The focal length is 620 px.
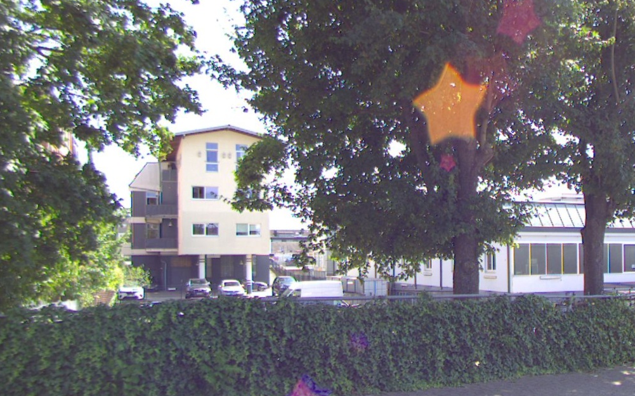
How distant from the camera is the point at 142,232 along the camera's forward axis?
66337mm

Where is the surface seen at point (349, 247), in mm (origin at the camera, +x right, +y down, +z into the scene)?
(588, 858, 11202)

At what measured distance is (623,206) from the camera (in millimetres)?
9661

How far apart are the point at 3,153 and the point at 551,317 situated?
6.80 m

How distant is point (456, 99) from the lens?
8519 mm

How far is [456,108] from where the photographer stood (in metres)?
8.50

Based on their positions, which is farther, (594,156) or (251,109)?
(251,109)

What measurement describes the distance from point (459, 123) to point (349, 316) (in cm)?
316

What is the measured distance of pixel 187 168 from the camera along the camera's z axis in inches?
2385

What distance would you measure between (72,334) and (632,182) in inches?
319

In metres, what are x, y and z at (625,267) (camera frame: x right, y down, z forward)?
(21.22, 4.56, 40.49)

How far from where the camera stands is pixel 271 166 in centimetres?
1158

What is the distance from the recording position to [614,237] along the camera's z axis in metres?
40.3

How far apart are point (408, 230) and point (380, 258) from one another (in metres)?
1.41

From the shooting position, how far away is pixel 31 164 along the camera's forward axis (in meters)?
7.65

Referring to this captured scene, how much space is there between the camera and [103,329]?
6021 millimetres

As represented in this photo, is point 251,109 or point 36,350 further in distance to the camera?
point 251,109

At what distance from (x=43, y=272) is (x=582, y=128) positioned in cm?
874

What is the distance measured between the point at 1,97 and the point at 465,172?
17.8ft

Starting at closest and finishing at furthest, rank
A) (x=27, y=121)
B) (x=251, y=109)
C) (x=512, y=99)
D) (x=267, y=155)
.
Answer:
1. (x=27, y=121)
2. (x=512, y=99)
3. (x=251, y=109)
4. (x=267, y=155)

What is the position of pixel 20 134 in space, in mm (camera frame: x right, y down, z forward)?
(-3172, -646, 7346)

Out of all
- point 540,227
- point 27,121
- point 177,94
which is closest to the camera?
point 27,121

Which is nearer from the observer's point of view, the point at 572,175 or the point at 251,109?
the point at 251,109
